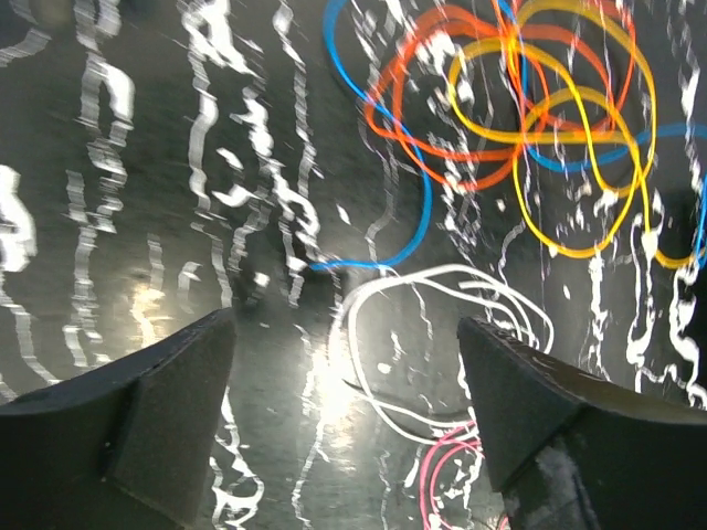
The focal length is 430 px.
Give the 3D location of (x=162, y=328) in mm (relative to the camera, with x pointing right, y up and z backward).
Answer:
(-103, -32, -231)

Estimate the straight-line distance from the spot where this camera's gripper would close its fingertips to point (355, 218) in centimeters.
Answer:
11.4

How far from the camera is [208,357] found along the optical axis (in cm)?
11.8

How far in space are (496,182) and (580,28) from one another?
0.391ft

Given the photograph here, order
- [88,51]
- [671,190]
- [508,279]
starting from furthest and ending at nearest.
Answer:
[671,190]
[508,279]
[88,51]

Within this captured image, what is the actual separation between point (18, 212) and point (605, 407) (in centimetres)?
25.8

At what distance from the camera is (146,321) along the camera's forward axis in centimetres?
22.9

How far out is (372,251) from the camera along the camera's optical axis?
0.837 feet

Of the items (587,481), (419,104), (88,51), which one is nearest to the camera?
(587,481)

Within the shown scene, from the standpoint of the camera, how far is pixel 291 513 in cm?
25.3

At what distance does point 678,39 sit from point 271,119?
290mm

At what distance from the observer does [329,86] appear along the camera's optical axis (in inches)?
9.60

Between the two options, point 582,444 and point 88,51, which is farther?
point 88,51

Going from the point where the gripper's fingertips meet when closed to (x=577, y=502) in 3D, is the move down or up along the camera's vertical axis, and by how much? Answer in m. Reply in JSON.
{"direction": "down", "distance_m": 0.018}

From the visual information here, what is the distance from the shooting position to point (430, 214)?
10.33 inches

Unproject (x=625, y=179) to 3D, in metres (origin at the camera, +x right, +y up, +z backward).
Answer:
(0.187, 0.062, -0.294)

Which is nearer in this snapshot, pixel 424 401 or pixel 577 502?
pixel 577 502

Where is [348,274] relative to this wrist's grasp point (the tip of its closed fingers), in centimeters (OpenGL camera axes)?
(-0.2, 1.6, -10.4)

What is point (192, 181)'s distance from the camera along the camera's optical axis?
0.755 feet

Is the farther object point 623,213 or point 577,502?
point 623,213

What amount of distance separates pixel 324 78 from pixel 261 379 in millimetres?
174

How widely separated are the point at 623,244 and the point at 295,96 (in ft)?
0.79

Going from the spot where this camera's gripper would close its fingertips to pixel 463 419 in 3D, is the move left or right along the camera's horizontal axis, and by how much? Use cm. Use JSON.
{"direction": "right", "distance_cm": 3.4}

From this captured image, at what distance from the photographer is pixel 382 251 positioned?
25.7 centimetres

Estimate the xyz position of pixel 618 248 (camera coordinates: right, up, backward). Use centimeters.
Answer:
(18.2, 1.4, -29.6)

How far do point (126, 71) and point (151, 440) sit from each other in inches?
8.14

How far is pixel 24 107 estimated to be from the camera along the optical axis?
210mm
